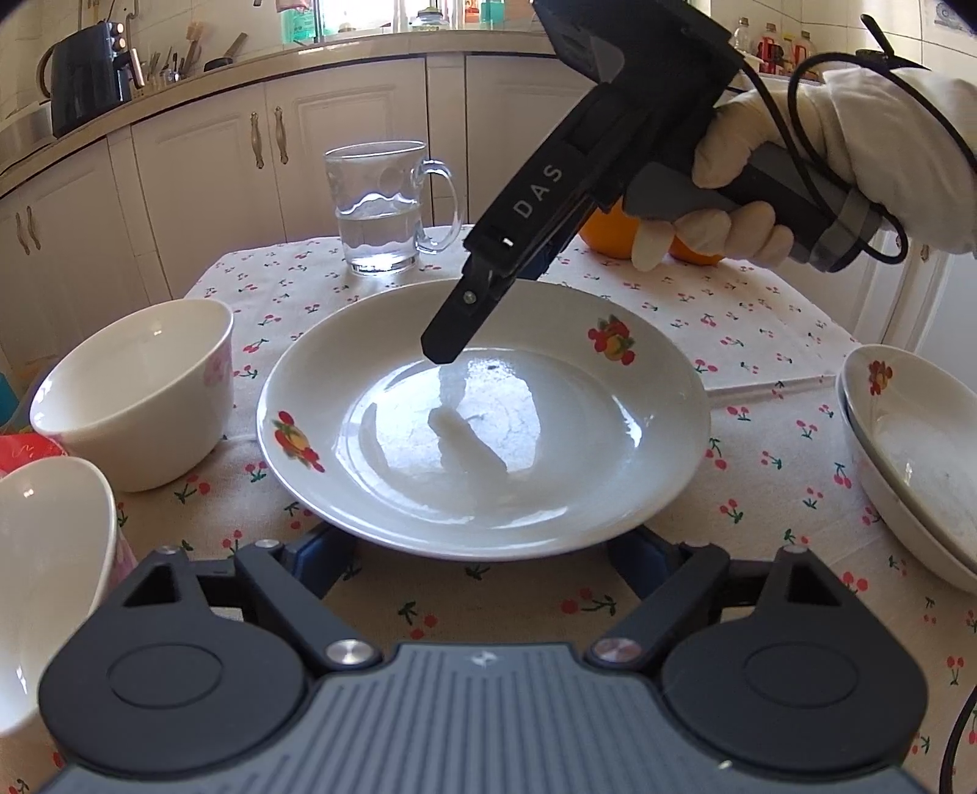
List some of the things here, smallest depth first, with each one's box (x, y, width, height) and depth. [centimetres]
- white bowl: [31, 299, 202, 193]; 12.8 cm
- clear glass mug: [324, 141, 136, 134]; 28.8 cm
- orange fruit: [579, 200, 60, 59]; 34.6 cm
- orange fruit: [669, 236, 55, 30]; 37.0 cm

